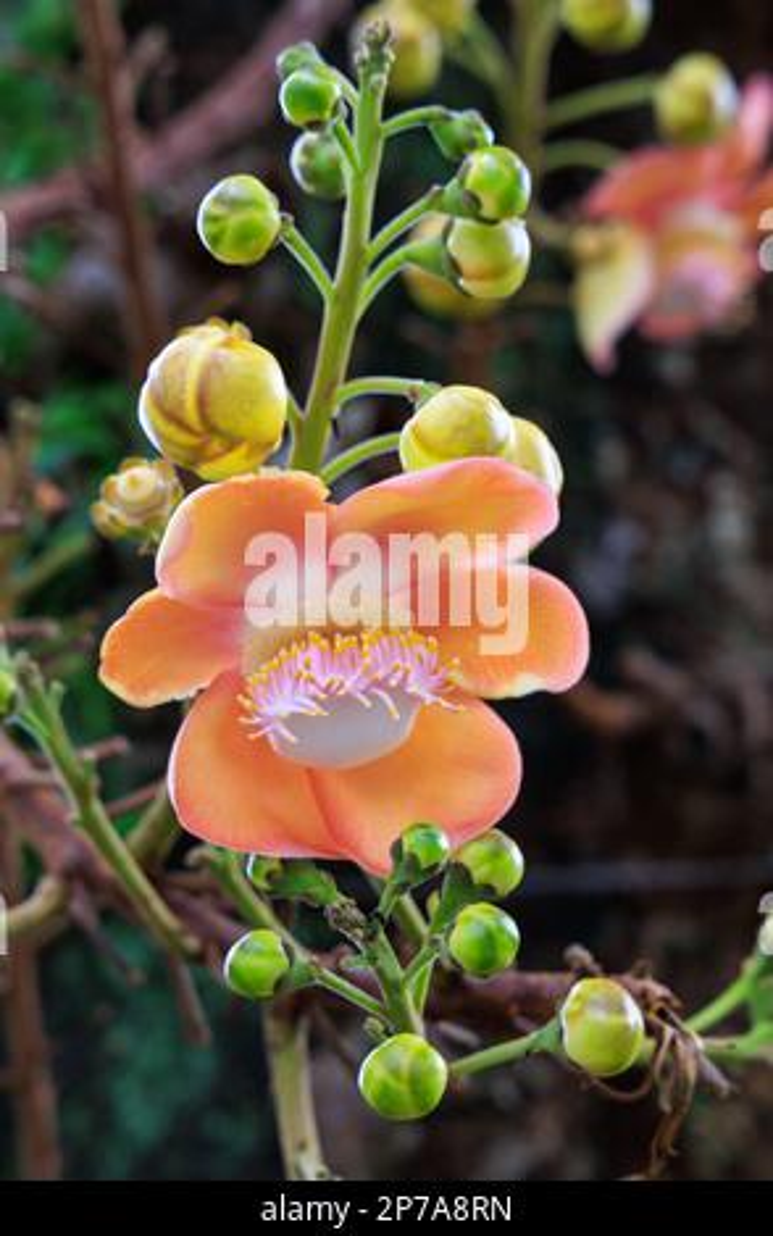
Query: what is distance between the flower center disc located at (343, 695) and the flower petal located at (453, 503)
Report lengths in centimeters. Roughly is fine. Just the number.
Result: 4
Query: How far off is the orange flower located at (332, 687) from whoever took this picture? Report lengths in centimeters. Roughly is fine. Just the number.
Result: 49
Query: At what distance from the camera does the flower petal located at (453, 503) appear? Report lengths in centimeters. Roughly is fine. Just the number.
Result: 47
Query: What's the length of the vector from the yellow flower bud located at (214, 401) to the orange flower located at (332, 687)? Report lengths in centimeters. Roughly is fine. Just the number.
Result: 6
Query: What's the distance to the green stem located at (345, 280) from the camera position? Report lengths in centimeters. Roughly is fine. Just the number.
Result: 49
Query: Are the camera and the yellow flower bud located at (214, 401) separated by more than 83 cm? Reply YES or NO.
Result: NO
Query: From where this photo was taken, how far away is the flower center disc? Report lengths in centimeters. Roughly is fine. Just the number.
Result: 49
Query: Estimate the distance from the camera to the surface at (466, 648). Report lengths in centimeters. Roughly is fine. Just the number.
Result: 50
